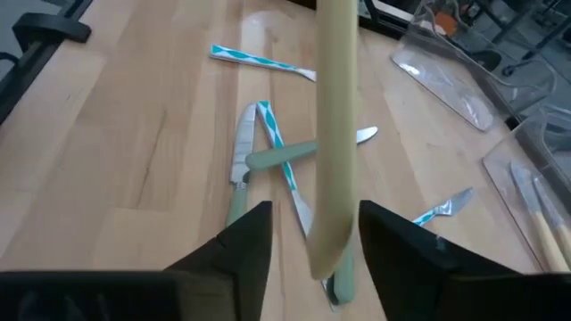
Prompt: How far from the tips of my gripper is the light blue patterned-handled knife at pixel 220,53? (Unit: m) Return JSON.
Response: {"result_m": 0.320}

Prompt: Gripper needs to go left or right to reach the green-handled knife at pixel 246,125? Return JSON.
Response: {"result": "left"}

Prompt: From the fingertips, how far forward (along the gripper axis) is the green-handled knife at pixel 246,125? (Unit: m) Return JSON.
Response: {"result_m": 0.211}

